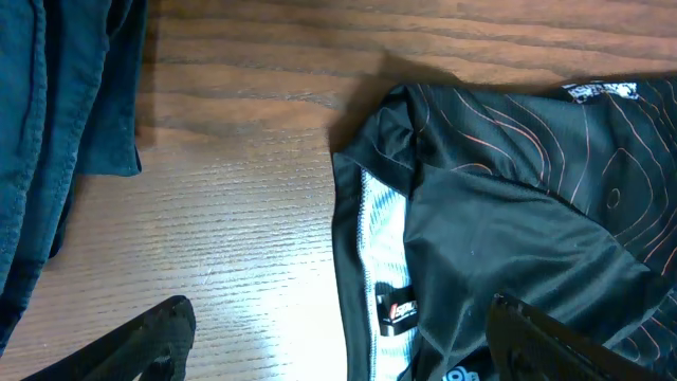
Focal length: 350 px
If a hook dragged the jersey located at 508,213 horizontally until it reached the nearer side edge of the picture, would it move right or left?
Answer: right
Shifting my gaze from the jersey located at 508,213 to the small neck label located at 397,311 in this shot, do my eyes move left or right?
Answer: left
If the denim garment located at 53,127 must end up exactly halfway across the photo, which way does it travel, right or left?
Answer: right
